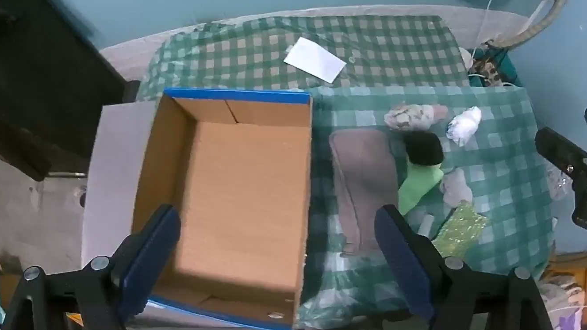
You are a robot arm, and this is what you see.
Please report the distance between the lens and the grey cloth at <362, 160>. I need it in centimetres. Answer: Measured from the camera, the grey cloth at <362, 160> is 40.4 centimetres away.
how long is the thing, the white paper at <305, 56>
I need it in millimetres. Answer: At full length, the white paper at <305, 56> measures close to 188 millimetres.
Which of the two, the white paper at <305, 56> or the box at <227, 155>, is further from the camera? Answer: Between the white paper at <305, 56> and the box at <227, 155>, the more distant from the lens is the white paper.
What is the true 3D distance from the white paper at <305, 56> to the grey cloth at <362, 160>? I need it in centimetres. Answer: A string stretched from the white paper at <305, 56> to the grey cloth at <362, 160> would measure 59.1 centimetres.
